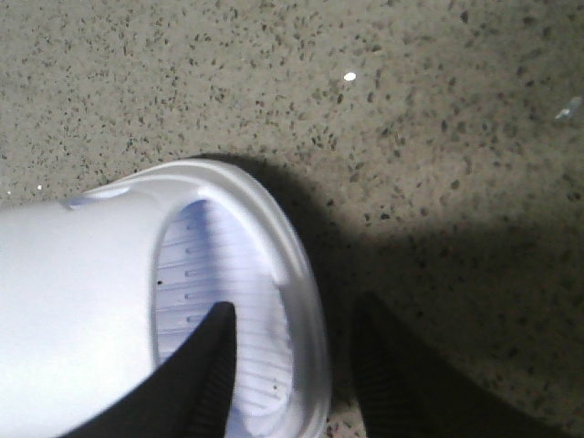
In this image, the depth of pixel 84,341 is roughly 140 mm.
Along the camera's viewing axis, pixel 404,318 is 133 mm out.
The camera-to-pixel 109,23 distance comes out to 212 mm.
